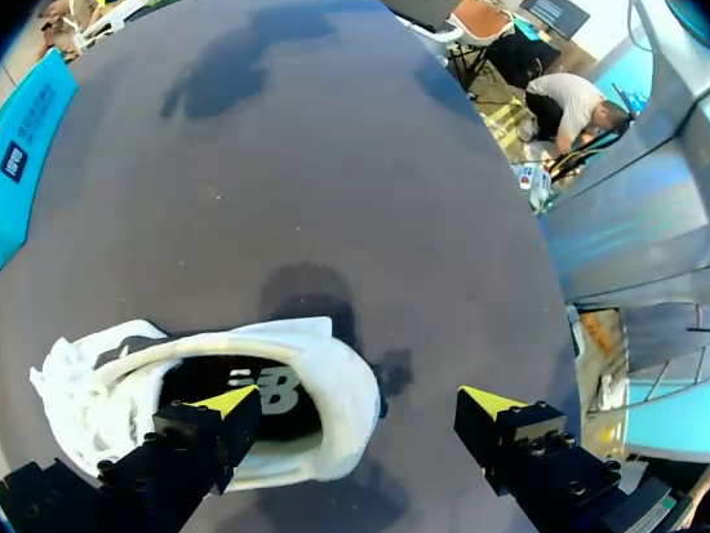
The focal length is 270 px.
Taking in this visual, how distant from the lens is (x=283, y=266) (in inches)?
8.04

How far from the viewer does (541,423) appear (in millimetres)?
56

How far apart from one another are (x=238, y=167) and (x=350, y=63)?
0.21 meters

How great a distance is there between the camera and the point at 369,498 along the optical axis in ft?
0.54

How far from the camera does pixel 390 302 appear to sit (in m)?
0.21

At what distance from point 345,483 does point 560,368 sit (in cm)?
24.9

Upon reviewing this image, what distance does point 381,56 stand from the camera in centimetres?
29.5

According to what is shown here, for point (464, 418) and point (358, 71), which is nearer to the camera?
point (464, 418)

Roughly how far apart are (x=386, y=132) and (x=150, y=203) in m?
0.24

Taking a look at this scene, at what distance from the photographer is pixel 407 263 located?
0.22 meters

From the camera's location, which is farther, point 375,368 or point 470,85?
point 470,85

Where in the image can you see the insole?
(289, 396)

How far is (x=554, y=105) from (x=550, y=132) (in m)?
0.24

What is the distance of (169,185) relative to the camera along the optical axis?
0.21m

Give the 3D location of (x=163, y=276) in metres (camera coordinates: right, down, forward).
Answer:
(-0.158, 0.005, 0.186)

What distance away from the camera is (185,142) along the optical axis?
0.718ft

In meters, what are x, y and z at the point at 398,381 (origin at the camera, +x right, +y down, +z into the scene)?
(0.033, 0.088, 0.195)

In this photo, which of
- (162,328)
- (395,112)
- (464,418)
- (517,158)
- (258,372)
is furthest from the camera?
(517,158)
